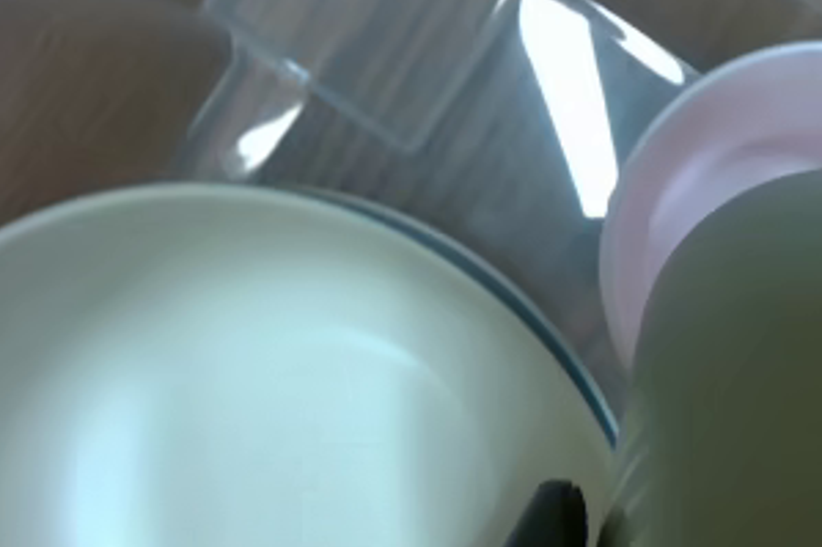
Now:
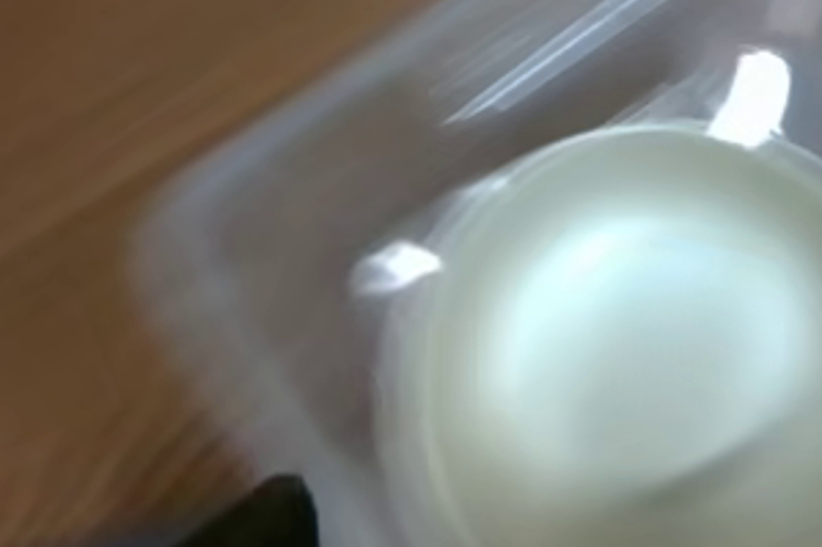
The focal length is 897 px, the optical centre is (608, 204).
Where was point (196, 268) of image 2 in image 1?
out of view
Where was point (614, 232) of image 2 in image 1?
[137, 355]
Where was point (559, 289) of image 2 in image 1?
[102, 463]
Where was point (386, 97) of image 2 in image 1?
out of view
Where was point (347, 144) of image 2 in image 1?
out of view
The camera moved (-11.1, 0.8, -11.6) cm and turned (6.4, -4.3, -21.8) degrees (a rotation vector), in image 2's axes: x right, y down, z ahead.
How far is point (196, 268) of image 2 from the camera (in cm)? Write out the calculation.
Same point in image 1: out of view, so can't triangulate
Depth by eye ≈ 40.1 cm
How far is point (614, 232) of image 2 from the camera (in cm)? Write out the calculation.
Same point in image 1: (137, 355)
Lens distortion: small
Without the rotation = (137, 355) rotated by (-6.4, 4.3, 21.8) degrees = (173, 279)
Parallax in x = 173 − 614 = -441 px
Pixels from centre = 173 − 608 = -435 px
Depth = (focal length × move right − pixels from centre × move ahead) / parallax = (897 × (-11.1) − (-435) × (-11.6)) / (-441) = (-9956.7 − 5046) / (-441) = -15002.7 / (-441) = 34.0 cm
